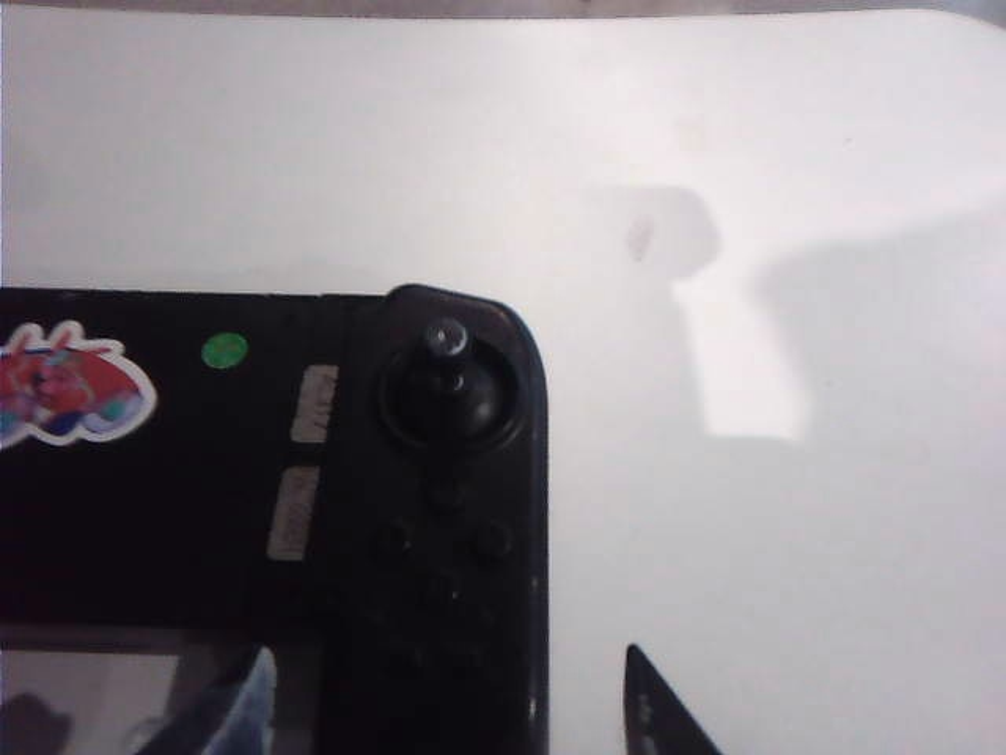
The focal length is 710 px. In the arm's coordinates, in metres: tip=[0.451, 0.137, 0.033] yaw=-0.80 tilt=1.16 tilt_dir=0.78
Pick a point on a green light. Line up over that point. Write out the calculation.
Green light: at (225, 349)
Spot straight below the gripper: (460, 695)
Error right in the image: about -0.060 m
Error up in the image: about 0.073 m
Image right, in the arm's axes = (cos(yaw), sin(yaw)) = (cos(-0.80), sin(-0.80)) = (0.697, -0.717)
Image up, in the arm's axes = (-sin(yaw), cos(yaw)) = (0.717, 0.697)
Move = error right * image right + error up * image up = -0.060 * (0.697, -0.717) + 0.073 * (0.717, 0.697) = (0.011, 0.094) m
New position = tip + move = (0.451, 0.137) + (0.011, 0.094) = (0.462, 0.231) m
Length of the move = sqrt(0.011^2 + 0.094^2) = 0.095 m
Lined up before moving (within 0.02 m)? 0.095 >= 0.02, so no
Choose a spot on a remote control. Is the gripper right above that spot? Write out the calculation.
Remote control: at (245, 464)
Spot straight below the gripper: (460, 695)
Error right in the image: about -0.048 m
Error up in the image: about 0.045 m
Image right, in the arm's axes = (cos(yaw), sin(yaw)) = (cos(-0.80), sin(-0.80)) = (0.697, -0.717)
Image up, in the arm's axes = (-sin(yaw), cos(yaw)) = (0.717, 0.697)
Move = error right * image right + error up * image up = -0.048 * (0.697, -0.717) + 0.045 * (0.717, 0.697) = (-0.001, 0.066) m
New position = tip + move = (0.451, 0.137) + (-0.001, 0.066) = (0.450, 0.203) m
Length of the move = sqrt((-0.001)^2 + 0.066^2) = 0.066 m
Lined up (within 0.02 m)? 0.066 >= 0.02, so no
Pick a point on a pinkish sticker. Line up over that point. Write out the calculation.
Pinkish sticker: at (71, 389)
Spot straight below the gripper: (460, 695)
Error right in the image: about -0.091 m
Error up in the image: about 0.062 m
Image right, in the arm's axes = (cos(yaw), sin(yaw)) = (cos(-0.80), sin(-0.80)) = (0.697, -0.717)
Image up, in the arm's axes = (-sin(yaw), cos(yaw)) = (0.717, 0.697)
Move = error right * image right + error up * image up = -0.091 * (0.697, -0.717) + 0.062 * (0.717, 0.697) = (-0.019, 0.108) m
New position = tip + move = (0.451, 0.137) + (-0.019, 0.108) = (0.432, 0.245) m
Length of the move = sqrt((-0.019)^2 + 0.108^2) = 0.110 m
Lined up before moving (within 0.02 m)? 0.110 >= 0.02, so no
